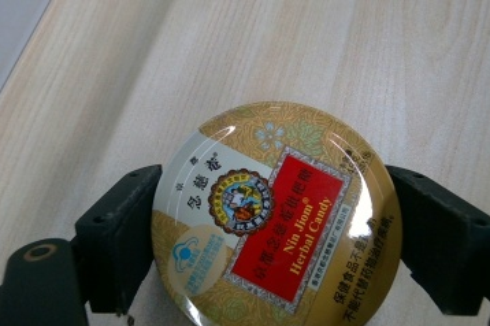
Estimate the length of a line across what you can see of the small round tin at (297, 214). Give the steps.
Actual span ≈ 6.3 cm
Edge pixels: (153, 214), (398, 214)
Apparent span = 398 - 153 = 245 px
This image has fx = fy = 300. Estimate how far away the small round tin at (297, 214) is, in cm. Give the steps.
Distance = focal length × actual span / apparent span = 300 × 6.3 / 245 = 7.7 cm
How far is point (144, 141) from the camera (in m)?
0.111
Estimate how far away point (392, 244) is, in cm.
7.5
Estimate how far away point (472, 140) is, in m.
0.116
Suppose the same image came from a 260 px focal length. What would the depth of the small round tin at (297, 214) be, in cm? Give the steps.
Distance = focal length × actual span / apparent span = 260 × 6.3 / 245 = 6.7 cm
